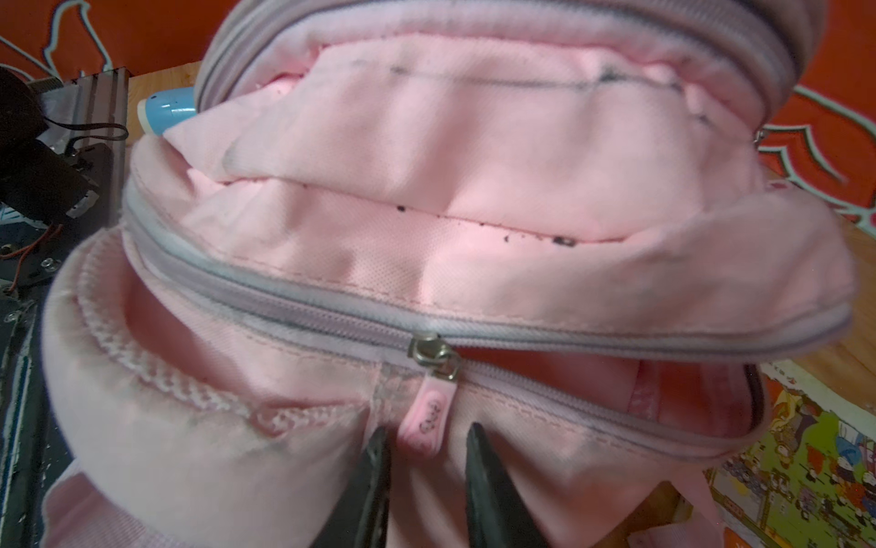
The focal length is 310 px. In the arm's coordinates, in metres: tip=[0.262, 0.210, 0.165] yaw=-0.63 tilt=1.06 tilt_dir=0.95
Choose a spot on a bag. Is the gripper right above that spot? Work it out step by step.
Bag: at (460, 218)
Going straight down, the gripper lands at: (423, 439)
Gap right in the picture ≈ 0.010 m
Gap up in the picture ≈ 0.043 m
Picture right, in the arm's axes = (cos(yaw), sin(yaw)) = (cos(-0.63), sin(-0.63)) = (0.808, -0.589)
Picture up, in the arm's axes = (-sin(yaw), cos(yaw)) = (0.589, 0.808)
Move = gap right * picture right + gap up * picture up = 0.010 * (0.808, -0.589) + 0.043 * (0.589, 0.808) = (0.033, 0.029) m
Target = tip + move = (0.262, 0.210) + (0.033, 0.029) = (0.295, 0.239) m
Length of the move = sqrt(0.033^2 + 0.029^2) = 0.044 m
Lined up (within 0.02 m)? 0.044 >= 0.02, so no
